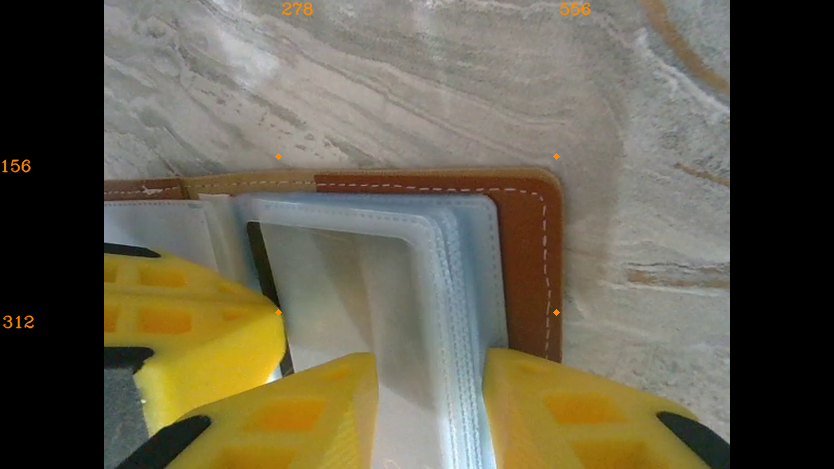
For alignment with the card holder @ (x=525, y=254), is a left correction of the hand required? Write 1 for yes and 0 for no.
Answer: 0
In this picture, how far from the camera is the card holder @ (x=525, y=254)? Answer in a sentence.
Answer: The card holder @ (x=525, y=254) has a depth from the camera of 8.4 cm.
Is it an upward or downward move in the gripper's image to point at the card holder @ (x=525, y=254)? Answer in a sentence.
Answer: In the wrist camera image, pointing straight at the card holder @ (x=525, y=254) requires the gripper to move up.
